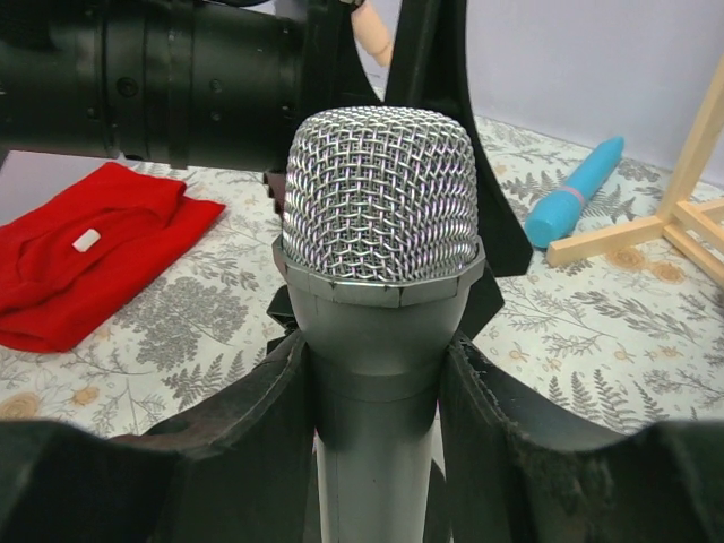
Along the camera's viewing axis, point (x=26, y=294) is 46 centimeters out.
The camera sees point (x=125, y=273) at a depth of 50 centimeters.
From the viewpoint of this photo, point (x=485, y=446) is 7 centimeters away.
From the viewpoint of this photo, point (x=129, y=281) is 49 centimeters away.
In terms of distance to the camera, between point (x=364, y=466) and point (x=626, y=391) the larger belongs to point (x=626, y=391).
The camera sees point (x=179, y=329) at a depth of 46 centimeters.
